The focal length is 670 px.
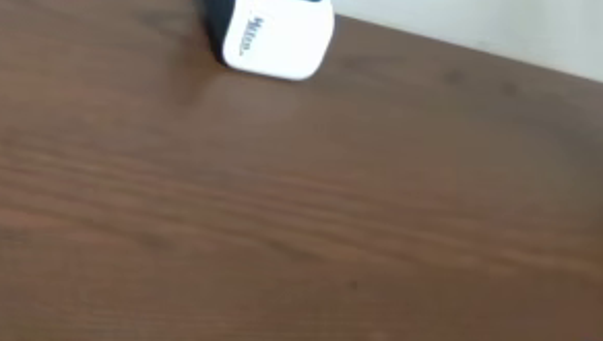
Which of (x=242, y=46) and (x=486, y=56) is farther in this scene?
(x=486, y=56)

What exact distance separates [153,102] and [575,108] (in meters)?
0.550

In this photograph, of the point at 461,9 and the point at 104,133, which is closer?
the point at 104,133

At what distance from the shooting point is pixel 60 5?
1.613 ft

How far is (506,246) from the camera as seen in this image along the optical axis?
50.9cm

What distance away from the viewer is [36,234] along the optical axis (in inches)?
12.64

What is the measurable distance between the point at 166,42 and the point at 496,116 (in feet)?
1.137

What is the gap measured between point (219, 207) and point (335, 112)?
0.185 m

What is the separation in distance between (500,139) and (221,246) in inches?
14.48

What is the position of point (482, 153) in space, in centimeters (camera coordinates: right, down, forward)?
(15.7, -1.5, 61.0)

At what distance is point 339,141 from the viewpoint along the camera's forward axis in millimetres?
518

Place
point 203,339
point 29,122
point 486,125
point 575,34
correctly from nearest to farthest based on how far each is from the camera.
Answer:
point 203,339 < point 29,122 < point 486,125 < point 575,34

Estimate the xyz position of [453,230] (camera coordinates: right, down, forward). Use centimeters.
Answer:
(10.6, 4.2, 49.4)

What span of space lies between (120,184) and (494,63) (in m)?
0.563

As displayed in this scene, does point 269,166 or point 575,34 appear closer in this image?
point 269,166

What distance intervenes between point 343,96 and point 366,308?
0.777ft

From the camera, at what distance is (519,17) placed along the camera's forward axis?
0.804 meters

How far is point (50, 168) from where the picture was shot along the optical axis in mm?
360

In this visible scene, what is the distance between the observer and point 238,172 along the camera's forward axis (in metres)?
0.432

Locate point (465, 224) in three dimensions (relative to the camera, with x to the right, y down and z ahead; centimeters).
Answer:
(11.8, 3.9, 50.6)

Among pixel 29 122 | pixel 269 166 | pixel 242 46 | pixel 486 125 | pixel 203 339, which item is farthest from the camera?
pixel 486 125

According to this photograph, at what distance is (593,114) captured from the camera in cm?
81.8

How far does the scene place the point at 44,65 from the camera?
0.427 m
